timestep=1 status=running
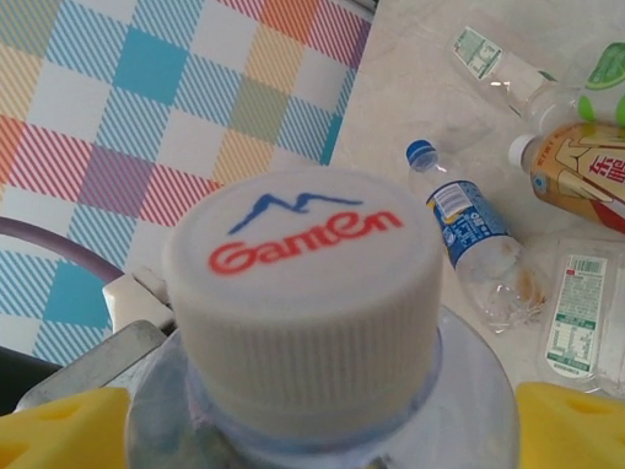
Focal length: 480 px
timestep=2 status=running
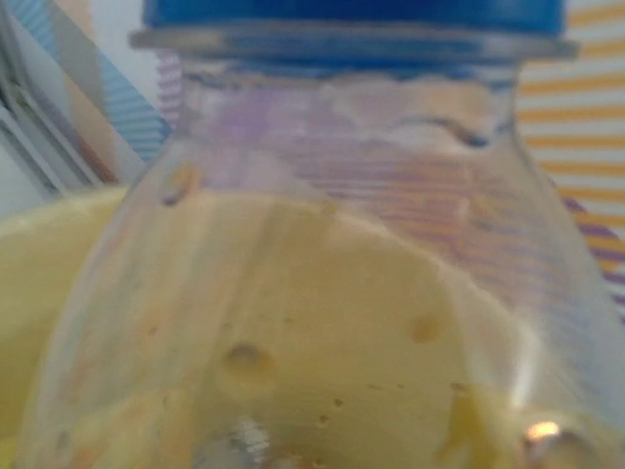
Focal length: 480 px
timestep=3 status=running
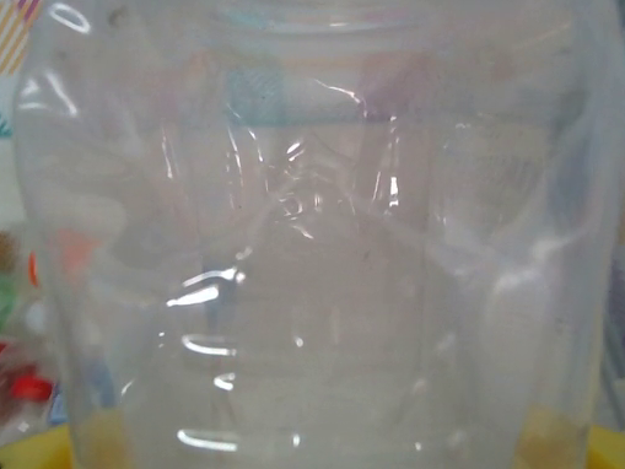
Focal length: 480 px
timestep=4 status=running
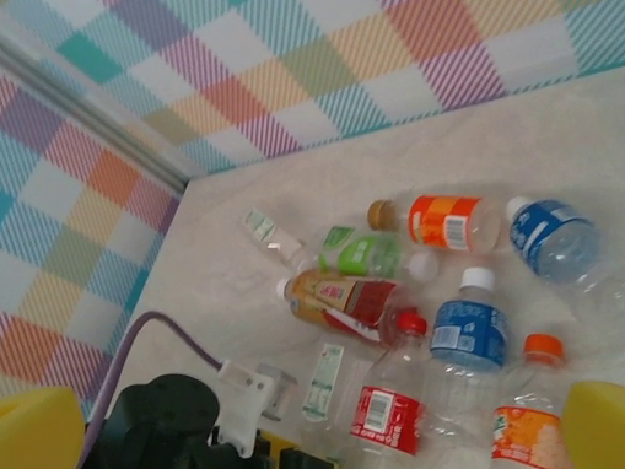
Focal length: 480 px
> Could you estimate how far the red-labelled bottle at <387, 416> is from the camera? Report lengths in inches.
16.7 inches
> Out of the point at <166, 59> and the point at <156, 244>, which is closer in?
the point at <166, 59>
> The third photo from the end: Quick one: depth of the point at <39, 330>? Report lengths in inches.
7.6 inches
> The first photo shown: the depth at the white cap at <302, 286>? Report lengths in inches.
2.3 inches
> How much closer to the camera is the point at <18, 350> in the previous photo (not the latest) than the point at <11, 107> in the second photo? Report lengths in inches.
5.3 inches
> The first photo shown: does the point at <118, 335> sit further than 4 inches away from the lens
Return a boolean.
true
